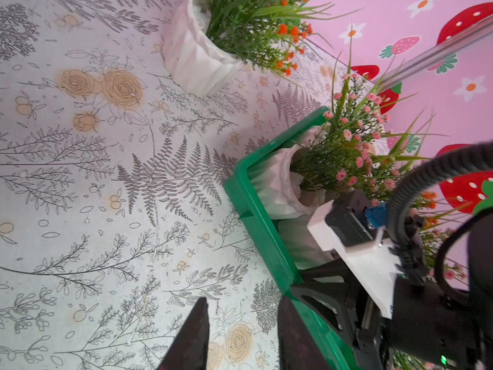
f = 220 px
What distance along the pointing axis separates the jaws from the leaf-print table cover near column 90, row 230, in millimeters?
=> Around 103mm to go.
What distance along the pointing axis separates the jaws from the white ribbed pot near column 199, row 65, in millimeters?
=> Around 222mm to go.
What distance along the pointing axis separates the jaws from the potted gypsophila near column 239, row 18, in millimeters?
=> Around 199mm to go.
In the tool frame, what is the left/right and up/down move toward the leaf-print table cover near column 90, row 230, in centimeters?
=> It's 14.6cm left and 4.9cm down in the gripper's frame.
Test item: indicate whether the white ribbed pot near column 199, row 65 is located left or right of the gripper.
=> Looks like left.
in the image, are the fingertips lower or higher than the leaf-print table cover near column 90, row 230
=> The fingertips are lower in the image.
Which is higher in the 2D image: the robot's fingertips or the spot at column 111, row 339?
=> The robot's fingertips are higher in the 2D image.
